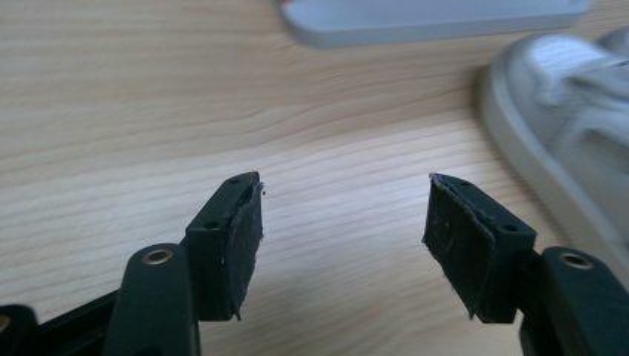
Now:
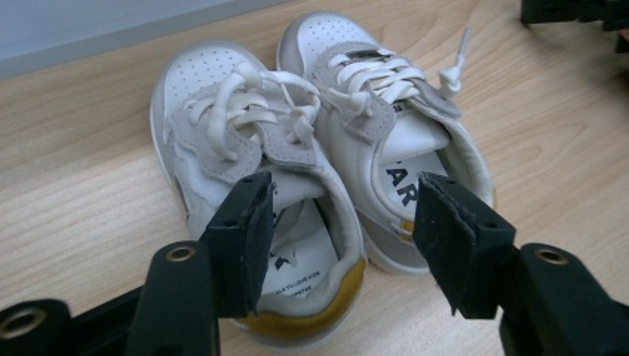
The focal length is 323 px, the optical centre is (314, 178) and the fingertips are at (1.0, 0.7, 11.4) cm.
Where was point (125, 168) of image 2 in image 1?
[450, 135]
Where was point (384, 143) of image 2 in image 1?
out of view
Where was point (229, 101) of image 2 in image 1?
out of view
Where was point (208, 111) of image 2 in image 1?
out of view
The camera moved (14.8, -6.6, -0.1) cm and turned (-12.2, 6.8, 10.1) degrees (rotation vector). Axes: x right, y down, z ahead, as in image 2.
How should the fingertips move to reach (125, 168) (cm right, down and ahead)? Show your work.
Match in image 1: (450, 135)
Lens distortion: small
Corrected for the turn = (450, 135) rotated by (12.2, -6.8, -10.1) degrees = (398, 45)
Shift in x = 398 - 125 = 273 px
Pixels from centre = 398 - 314 = 84 px
Depth = (focal length * move right - pixels from centre * move ahead) / shift = (323 * 14.8 - 84 * (-0.1)) / 273 = (4780.4 - (-8.4)) / 273 = 4788.8 / 273 = 17.5 cm
Right of the camera ~ -10.4 cm
Down from the camera ~ -0.5 cm
From the fingertips = (right, down, depth) - fingertips = (-10.4, -0.5, 17.5) - (1.0, 0.7, 11.4) = (-11.4, -1.2, 6.1) cm
Between the fingers? no
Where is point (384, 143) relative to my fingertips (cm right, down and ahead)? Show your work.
Match in image 1: out of view, so can't triangulate
Estimated depth ~ 13.3 cm
Right of the camera = (x - centre x) * depth / focal length = (384 - 314) * 13.3 / 323 = 2.9 cm
Down from the camera = (y - centre y) * depth / focal length = (143 - 178) * 13.3 / 323 = -1.4 cm
From the fingertips = (right, down, depth) - fingertips = (2.9, -1.4, 13.3) - (1.0, 0.7, 11.4) = (1.9, -2.1, 1.9) cm
Between the fingers? no
